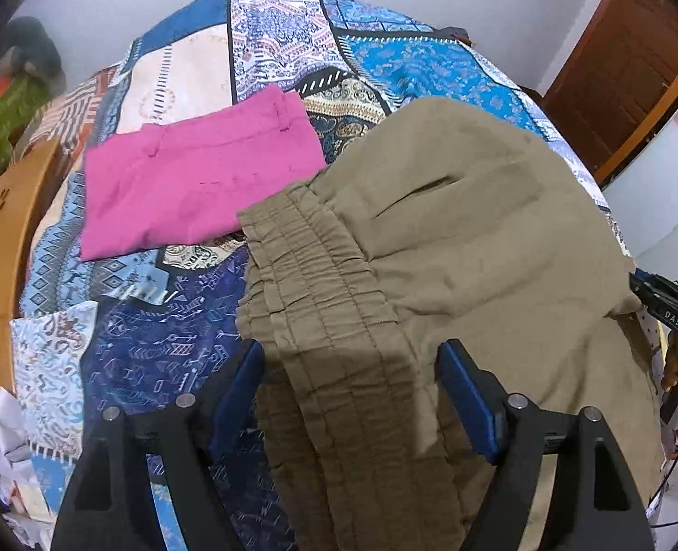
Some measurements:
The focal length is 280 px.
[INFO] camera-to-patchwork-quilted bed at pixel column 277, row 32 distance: 0.29 m
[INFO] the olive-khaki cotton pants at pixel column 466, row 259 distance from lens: 0.12 m
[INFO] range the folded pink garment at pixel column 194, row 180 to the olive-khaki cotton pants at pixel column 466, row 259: 0.24 m
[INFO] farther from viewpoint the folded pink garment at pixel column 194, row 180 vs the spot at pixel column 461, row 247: The folded pink garment at pixel column 194, row 180
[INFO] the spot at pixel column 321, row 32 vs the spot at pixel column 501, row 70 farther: The spot at pixel column 501, row 70
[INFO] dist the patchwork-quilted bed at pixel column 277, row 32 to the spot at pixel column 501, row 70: 1.88 m
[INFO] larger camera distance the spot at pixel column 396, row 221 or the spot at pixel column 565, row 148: The spot at pixel column 565, row 148
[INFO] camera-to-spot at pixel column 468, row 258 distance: 0.12 m
